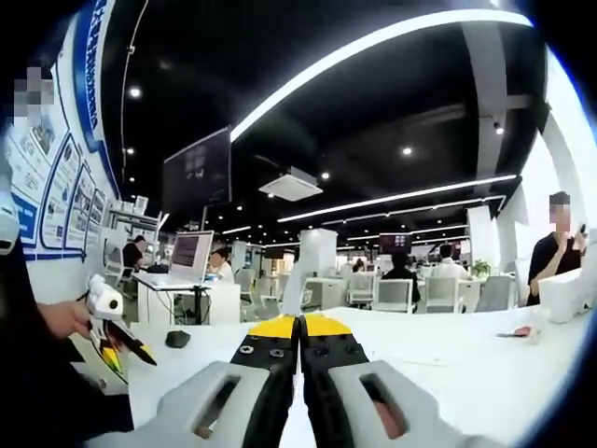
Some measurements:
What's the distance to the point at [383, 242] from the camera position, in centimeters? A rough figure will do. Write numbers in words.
two hundred ninety-two centimetres
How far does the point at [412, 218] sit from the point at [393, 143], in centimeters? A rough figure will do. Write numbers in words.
three hundred thirty-five centimetres
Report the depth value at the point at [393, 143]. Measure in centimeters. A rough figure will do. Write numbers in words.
two hundred sixty-three centimetres
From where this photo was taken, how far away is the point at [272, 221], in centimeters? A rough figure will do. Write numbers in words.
five hundred thirty-four centimetres
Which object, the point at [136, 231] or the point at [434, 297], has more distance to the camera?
the point at [136, 231]
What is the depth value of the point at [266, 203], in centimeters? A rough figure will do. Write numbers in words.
five hundred twenty-one centimetres
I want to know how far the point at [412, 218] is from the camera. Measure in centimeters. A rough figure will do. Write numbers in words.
five hundred sixteen centimetres
